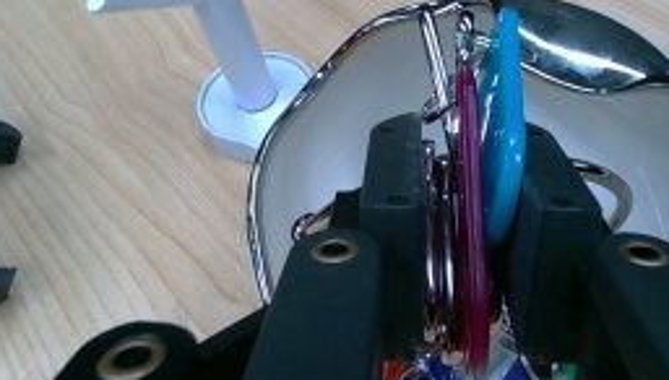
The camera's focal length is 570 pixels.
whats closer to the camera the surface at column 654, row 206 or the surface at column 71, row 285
The surface at column 654, row 206.

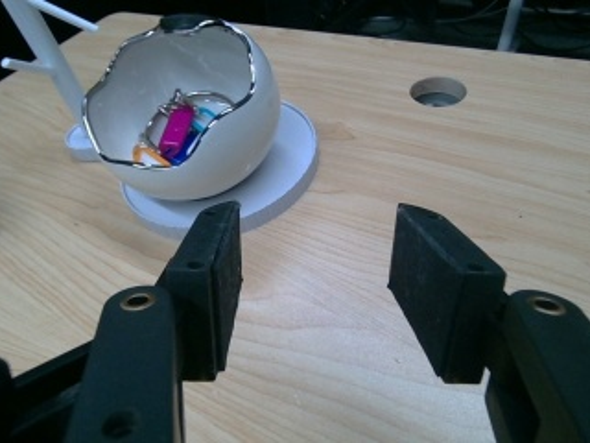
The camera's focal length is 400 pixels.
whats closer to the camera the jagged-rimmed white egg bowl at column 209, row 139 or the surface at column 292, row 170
The jagged-rimmed white egg bowl at column 209, row 139.

